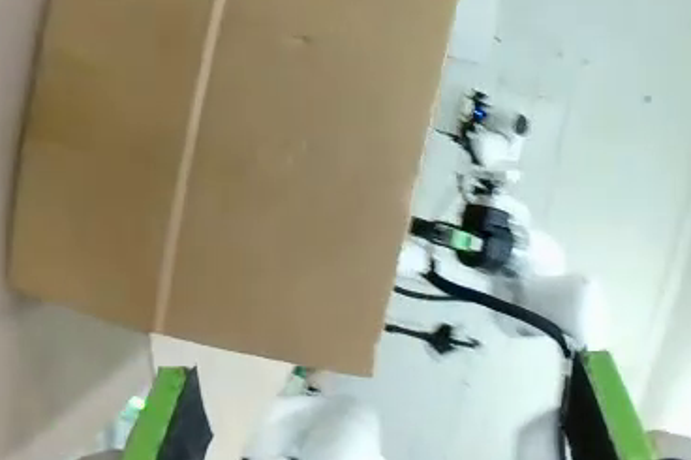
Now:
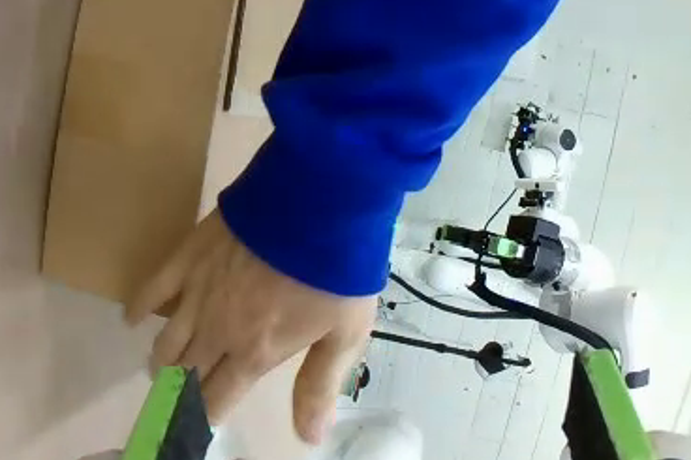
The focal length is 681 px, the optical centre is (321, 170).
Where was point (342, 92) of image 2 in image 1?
moved
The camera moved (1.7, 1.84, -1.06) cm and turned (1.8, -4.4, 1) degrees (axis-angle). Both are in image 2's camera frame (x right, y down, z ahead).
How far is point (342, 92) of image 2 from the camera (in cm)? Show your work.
Same point in image 1: it moved, so can't triangulate
Depth by eye ≈ 31.4 cm
